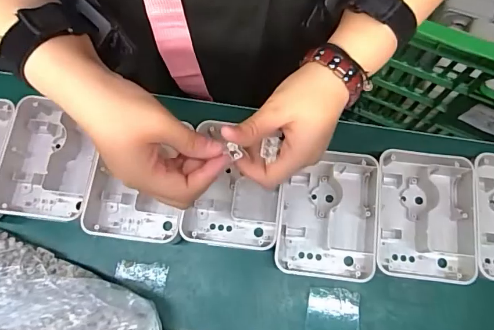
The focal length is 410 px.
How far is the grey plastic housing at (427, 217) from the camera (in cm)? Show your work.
Edge pixels: (425, 152), (425, 280)
Actual span ≈ 13.4 cm
Apparent span = 280 − 152 = 128 px
Depth = focal length × actual span ÷ apparent span = 410 × 13.4 ÷ 128 = 42.9 cm
